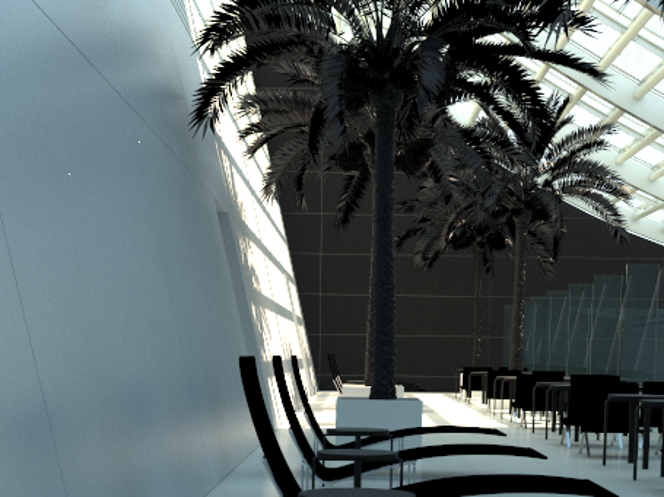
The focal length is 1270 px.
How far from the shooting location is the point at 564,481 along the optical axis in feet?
23.8

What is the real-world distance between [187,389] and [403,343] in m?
29.4

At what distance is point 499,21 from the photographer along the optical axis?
14.1 m

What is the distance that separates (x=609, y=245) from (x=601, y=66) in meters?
13.9

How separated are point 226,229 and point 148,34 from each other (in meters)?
5.73

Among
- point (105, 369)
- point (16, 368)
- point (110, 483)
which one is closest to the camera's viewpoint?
point (16, 368)

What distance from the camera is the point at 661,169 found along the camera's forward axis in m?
32.0

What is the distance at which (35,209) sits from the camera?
6658mm

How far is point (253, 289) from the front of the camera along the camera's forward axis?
20.8m

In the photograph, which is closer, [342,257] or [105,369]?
[105,369]

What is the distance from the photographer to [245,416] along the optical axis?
49.2 ft

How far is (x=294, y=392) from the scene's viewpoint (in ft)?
85.3

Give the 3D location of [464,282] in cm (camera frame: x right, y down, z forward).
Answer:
(410, 105, 3987)

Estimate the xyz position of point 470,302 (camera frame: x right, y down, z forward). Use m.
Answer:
(4.29, 1.67, 39.83)

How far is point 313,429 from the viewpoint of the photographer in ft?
38.8

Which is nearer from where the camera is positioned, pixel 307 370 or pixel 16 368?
pixel 16 368

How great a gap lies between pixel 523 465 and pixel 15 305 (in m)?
8.73

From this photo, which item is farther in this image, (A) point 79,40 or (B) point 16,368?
(A) point 79,40

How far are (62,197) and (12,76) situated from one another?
2.57 ft

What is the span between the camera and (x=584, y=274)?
39798 millimetres

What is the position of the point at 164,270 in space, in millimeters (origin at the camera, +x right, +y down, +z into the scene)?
(-1409, 194, 10885)

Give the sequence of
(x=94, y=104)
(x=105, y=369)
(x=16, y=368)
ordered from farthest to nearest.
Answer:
(x=94, y=104) → (x=105, y=369) → (x=16, y=368)

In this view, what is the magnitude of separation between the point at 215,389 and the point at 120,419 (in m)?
5.06
